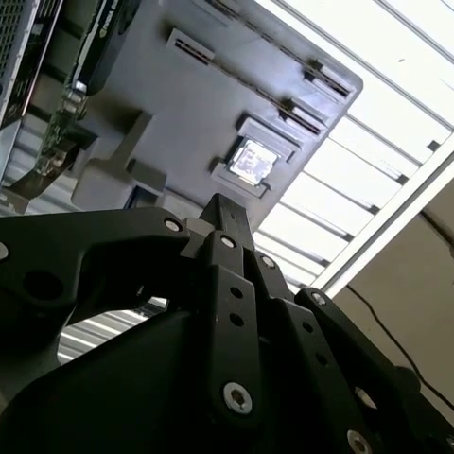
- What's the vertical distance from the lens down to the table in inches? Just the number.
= 13.2
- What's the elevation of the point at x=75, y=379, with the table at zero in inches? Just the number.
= 11.7
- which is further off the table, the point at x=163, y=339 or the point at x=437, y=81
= point at x=163, y=339
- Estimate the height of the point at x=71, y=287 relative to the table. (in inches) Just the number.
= 11.0
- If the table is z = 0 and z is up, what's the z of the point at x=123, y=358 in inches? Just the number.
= 11.4
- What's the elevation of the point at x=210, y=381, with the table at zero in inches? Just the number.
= 11.6
